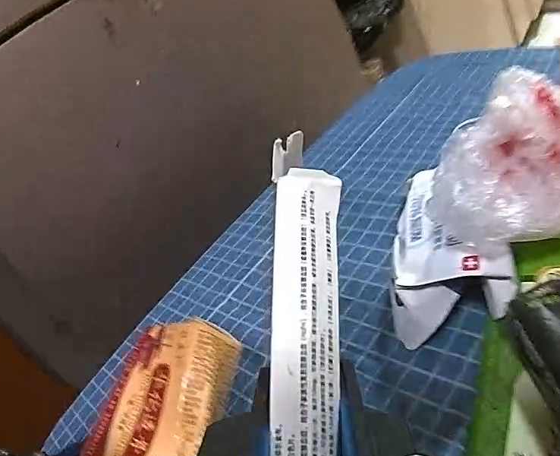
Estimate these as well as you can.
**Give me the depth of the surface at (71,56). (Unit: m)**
0.407 m

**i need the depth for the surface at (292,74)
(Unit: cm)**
61.1 cm

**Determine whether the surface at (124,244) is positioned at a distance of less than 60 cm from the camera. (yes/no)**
yes

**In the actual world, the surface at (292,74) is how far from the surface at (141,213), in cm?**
28.1 cm

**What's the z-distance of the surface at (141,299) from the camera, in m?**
0.502 m

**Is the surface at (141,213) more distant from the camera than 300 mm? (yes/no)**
yes

